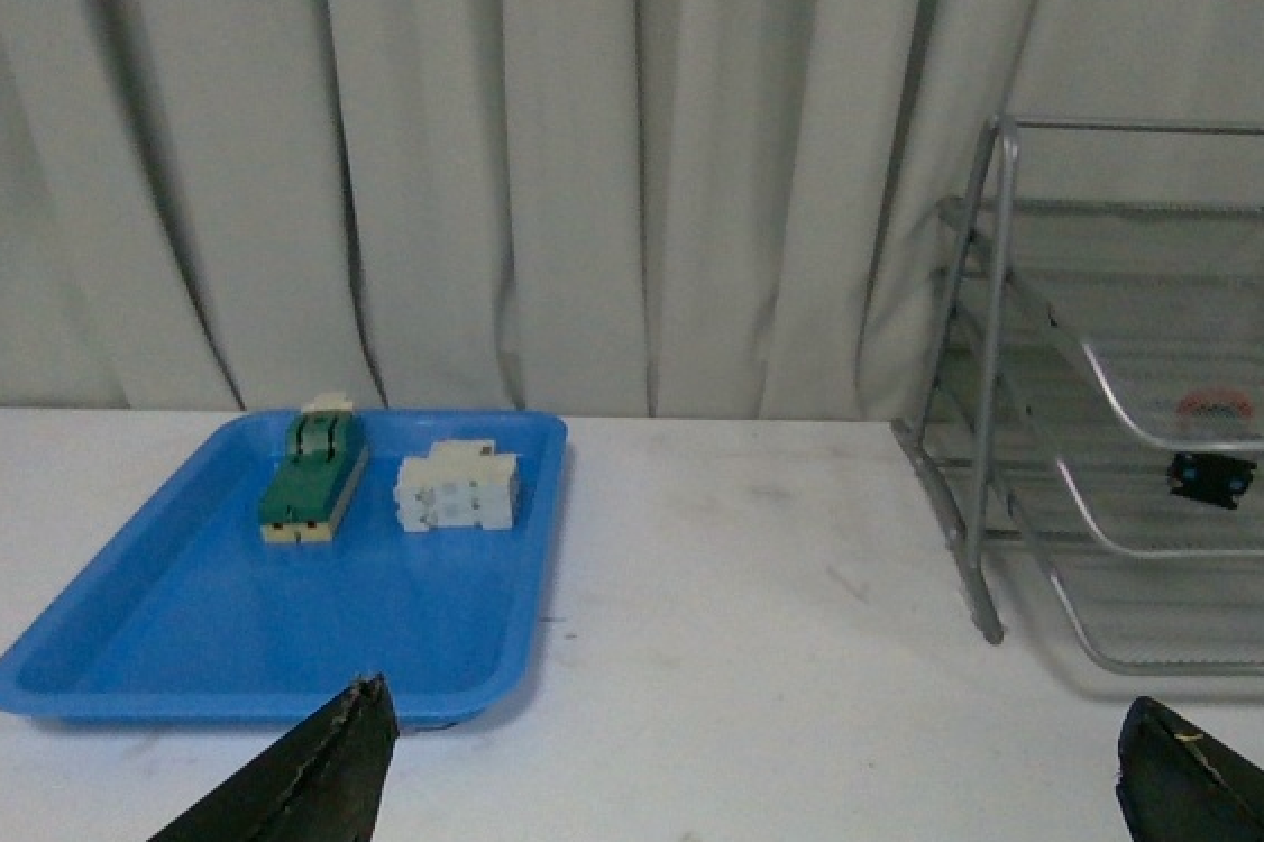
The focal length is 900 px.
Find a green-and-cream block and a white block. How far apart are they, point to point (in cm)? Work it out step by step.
Green-and-cream block: at (310, 470), depth ≈ 61.7 cm
White block: at (454, 490), depth ≈ 59.6 cm
Difference across the image ≈ 10.6 cm
Depth difference = 61.7 − 59.6 = 2.1 cm
Total distance = √(difference across the image² + depth difference²) = √(10.6² + 2.1²) = 10.8 cm
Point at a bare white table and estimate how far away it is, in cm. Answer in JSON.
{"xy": [753, 692], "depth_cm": 48.0}
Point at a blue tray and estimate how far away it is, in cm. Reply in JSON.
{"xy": [167, 625], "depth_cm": 52.8}
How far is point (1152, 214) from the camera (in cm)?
65.2
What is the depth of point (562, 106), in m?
0.605
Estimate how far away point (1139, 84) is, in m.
0.606
